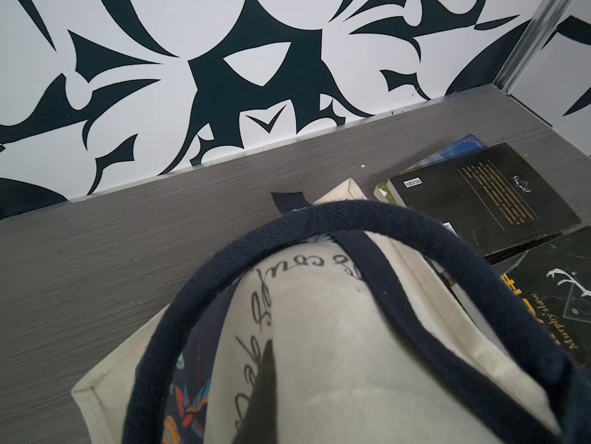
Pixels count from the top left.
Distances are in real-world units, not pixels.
Point (539, 243) and point (487, 54) sit about 45.2 cm from each other.
Point (528, 131) and point (495, 88) sit about 14.7 cm from each other.
Point (67, 274) and point (332, 84) sit about 58.0 cm from each other.
Comparing how far point (539, 243) and point (332, 84) are from the camera, the nearer is point (539, 243).
The photo places point (67, 274) at a depth of 38.6 cm.
From the viewpoint of this photo, point (138, 108) is 40.6 cm away.
